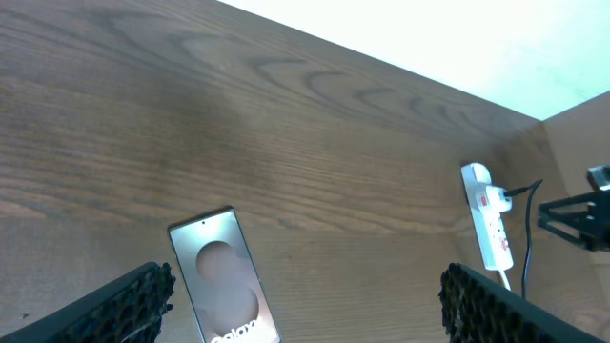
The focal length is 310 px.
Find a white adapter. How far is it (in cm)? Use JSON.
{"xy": [488, 200], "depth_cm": 56.1}
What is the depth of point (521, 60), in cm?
66.0
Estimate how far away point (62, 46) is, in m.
0.351
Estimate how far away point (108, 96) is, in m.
0.356
